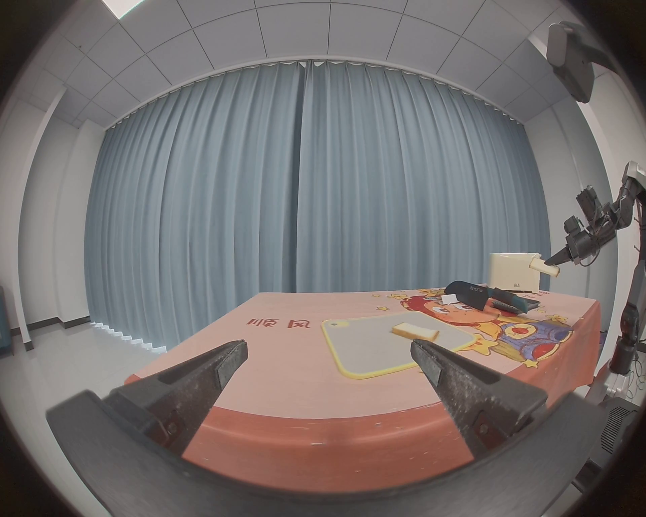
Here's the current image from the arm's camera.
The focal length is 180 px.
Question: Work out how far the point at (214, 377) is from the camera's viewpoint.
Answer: 6.4 centimetres.

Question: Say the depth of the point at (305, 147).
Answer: 115.8 centimetres.

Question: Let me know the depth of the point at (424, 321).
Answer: 35.2 centimetres.

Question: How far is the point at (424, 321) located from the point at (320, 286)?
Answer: 89.9 centimetres.

